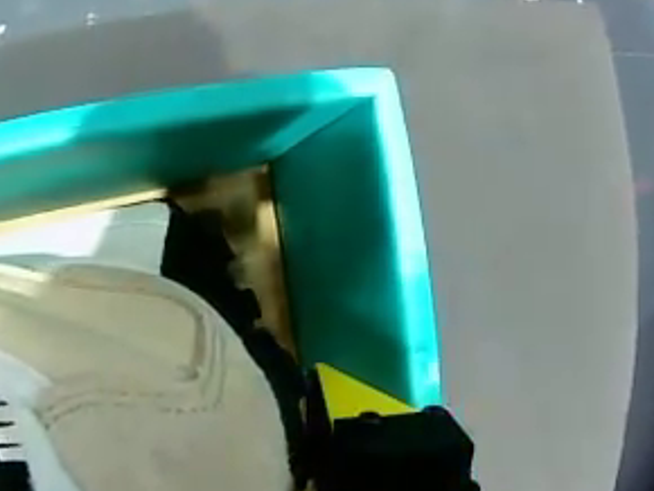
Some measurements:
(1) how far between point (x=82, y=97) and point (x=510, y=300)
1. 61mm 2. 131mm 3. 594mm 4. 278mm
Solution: 4. 278mm
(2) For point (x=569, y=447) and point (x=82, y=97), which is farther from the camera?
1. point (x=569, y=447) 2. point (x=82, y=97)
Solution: 1. point (x=569, y=447)
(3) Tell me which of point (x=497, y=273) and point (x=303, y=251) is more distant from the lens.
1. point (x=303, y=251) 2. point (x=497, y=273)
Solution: 2. point (x=497, y=273)
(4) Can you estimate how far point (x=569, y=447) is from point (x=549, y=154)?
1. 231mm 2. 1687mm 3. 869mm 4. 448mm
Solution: 1. 231mm
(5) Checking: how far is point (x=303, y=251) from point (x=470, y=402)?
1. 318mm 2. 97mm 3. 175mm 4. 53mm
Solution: 3. 175mm
